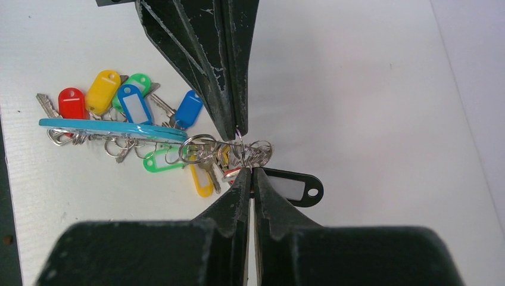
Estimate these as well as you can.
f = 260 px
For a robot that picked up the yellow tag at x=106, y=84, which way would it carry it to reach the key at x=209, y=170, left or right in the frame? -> Right.
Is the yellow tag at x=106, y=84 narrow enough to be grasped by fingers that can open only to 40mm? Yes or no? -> Yes.
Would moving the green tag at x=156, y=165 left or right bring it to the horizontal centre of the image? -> Right.
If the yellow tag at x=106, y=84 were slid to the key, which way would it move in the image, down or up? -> Down.
